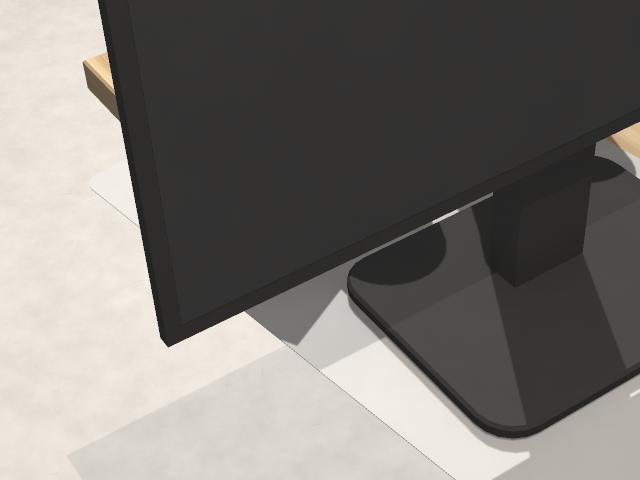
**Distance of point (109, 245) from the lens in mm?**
about 2237 mm

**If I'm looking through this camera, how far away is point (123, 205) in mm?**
about 862 mm

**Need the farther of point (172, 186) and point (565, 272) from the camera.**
point (565, 272)

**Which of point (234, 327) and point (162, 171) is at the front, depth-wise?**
point (162, 171)

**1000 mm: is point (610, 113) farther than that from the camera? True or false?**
false

